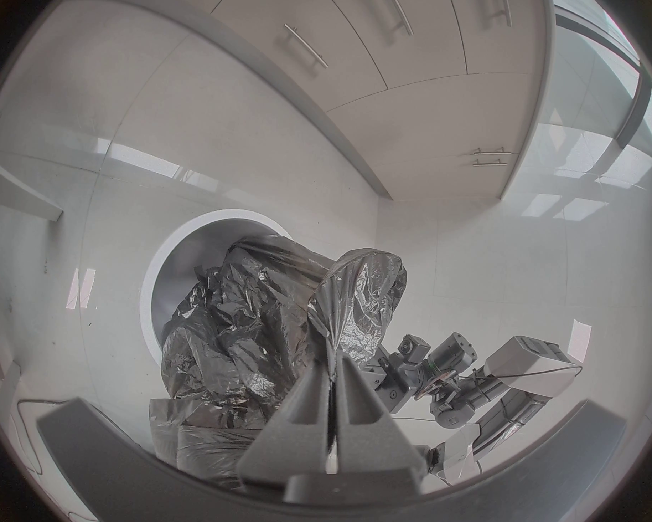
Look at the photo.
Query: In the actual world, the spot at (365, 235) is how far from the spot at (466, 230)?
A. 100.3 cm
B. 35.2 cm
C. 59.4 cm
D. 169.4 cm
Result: C
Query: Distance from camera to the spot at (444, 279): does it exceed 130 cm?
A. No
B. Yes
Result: A
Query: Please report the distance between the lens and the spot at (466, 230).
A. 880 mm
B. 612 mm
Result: A
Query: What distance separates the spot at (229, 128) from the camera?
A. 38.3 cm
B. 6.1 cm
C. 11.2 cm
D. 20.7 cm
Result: A
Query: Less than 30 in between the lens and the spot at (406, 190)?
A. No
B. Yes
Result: A
